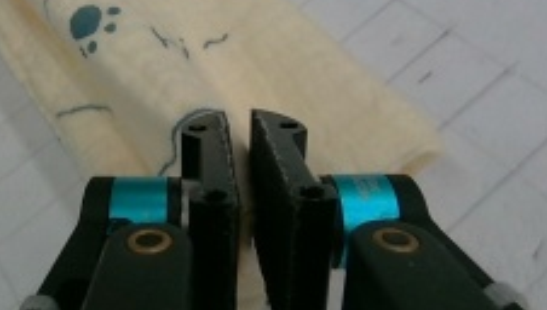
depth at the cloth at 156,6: 0.126 metres
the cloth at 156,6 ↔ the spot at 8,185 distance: 0.076 metres
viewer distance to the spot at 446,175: 0.140 metres
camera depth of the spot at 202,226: 0.075 metres
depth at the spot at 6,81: 0.174 metres
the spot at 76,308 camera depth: 0.067 metres
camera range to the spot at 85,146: 0.148 metres
